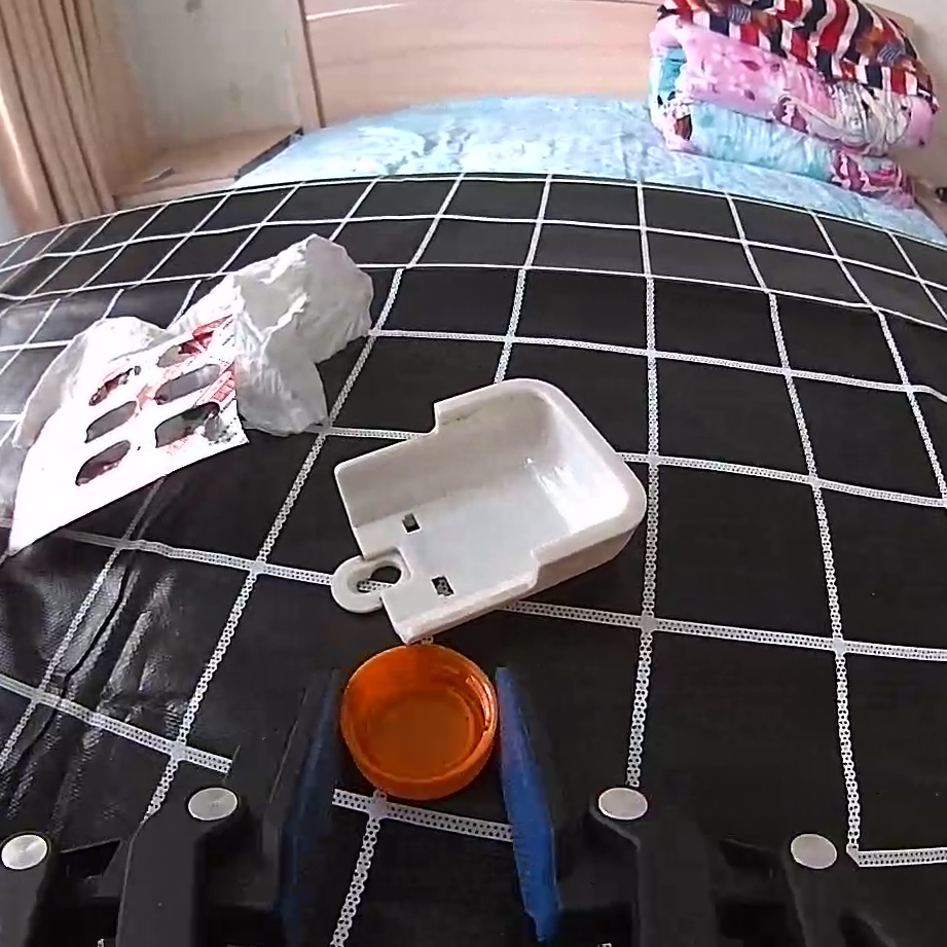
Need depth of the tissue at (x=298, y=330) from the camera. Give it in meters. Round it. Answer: About 0.19 m
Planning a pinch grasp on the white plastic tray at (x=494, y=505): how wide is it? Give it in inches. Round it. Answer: About 3 in
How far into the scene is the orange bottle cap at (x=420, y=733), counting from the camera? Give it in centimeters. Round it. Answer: About 12 cm
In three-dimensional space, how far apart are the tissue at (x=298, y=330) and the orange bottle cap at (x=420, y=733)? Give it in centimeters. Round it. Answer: About 13 cm
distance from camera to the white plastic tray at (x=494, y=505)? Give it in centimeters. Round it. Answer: About 15 cm
